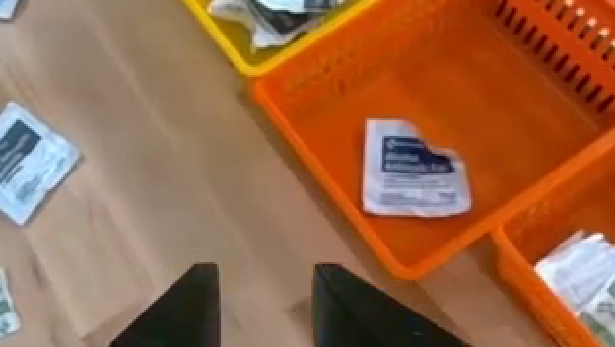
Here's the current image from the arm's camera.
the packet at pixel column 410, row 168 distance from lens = 0.326 metres
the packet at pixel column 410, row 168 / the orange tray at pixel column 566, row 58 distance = 0.093 metres
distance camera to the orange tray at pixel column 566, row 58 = 0.333 metres
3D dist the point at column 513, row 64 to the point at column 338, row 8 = 0.097 metres
